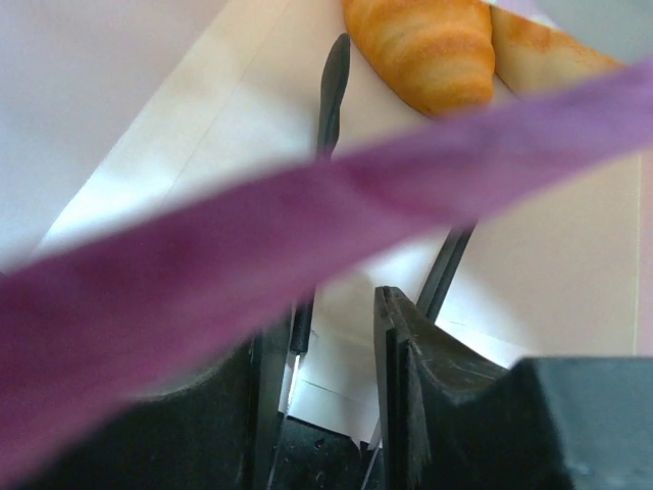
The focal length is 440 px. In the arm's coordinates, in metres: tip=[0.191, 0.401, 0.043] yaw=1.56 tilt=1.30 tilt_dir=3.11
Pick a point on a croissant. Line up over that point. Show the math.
Croissant: pixel (420, 38)
Spot straight below the gripper: (328, 326)
Offset right in the image ≈ 0.037 m
Offset up in the image ≈ 0.117 m
Image right, in the arm's axes = (cos(yaw), sin(yaw)) = (cos(1.56), sin(1.56)) = (0.011, 1.000)
Image up, in the arm's axes = (-sin(yaw), cos(yaw)) = (-1.000, 0.011)
Move = offset right × image right + offset up × image up = 0.037 × (0.011, 1.000) + 0.117 × (-1.000, 0.011) = (-0.117, 0.038) m
Goal = tip + move = (0.191, 0.401) + (-0.117, 0.038) = (0.074, 0.439) m
Length of the move = √((-0.117)² + 0.038²) = 0.123 m
Already lined up (within 0.02 m)? 0.123 ≥ 0.02, so no
